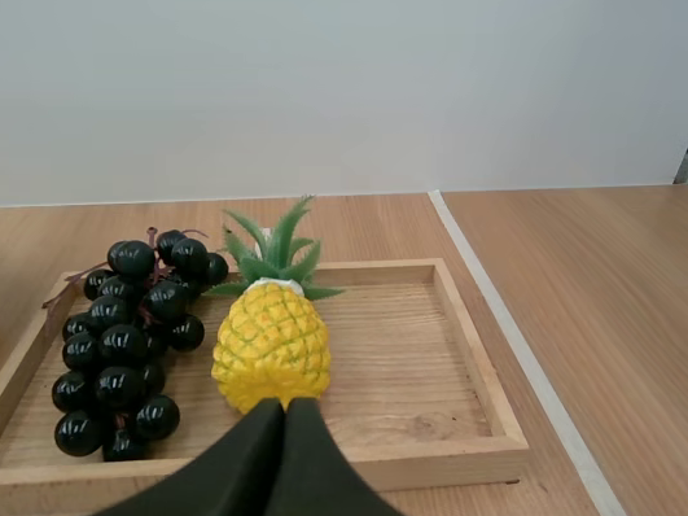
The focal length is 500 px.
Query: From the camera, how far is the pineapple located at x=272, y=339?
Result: 0.225 metres
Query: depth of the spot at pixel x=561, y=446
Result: 0.253 metres
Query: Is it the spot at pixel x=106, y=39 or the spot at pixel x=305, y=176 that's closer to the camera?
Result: the spot at pixel x=106, y=39
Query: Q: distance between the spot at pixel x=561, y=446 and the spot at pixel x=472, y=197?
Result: 0.287 metres
